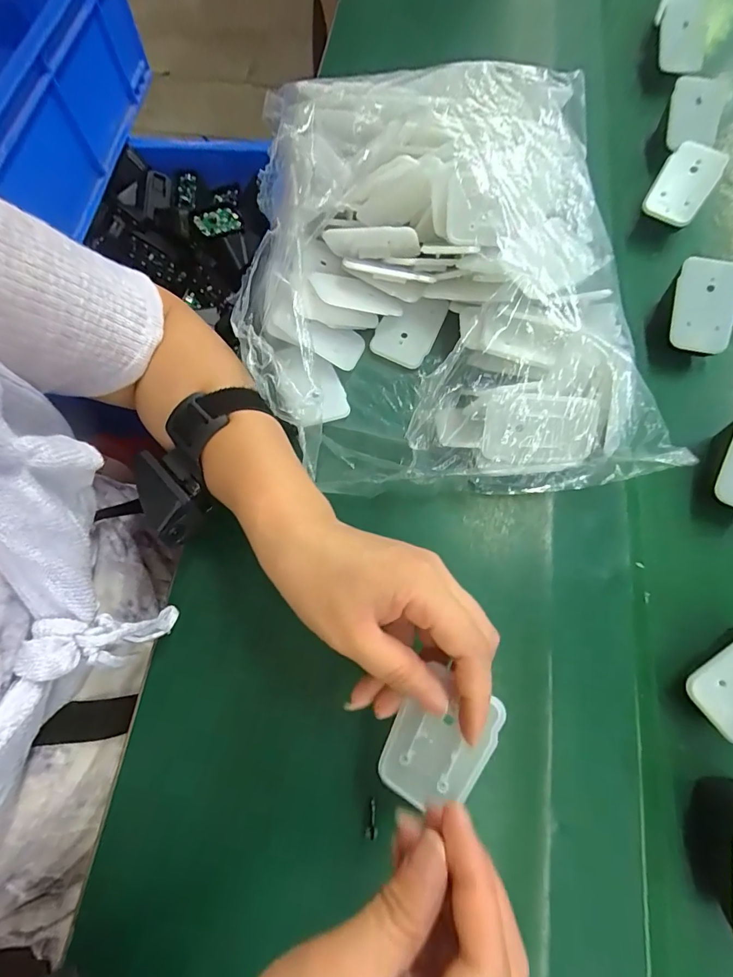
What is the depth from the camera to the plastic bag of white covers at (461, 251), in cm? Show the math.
Opposite edges: (269, 97), (693, 463)
Physical size across the line of sight ~ 38.6 cm
Size in the image = sqrt((693 - 269)**2 + (463 - 97)**2) = 560 px
Focal length ~ 430 px
Distance = focal length * physical size / size in the image = 430 * 38.6 / 560 = 29.6 cm
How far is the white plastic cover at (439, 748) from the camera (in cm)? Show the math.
Opposite edges: (381, 751), (494, 751)
Physical size across the line of sight ~ 5.5 cm
Size in the image = 494 - 381 = 113 px
Distance = focal length * physical size / size in the image = 430 * 5.5 / 113 = 20.9 cm
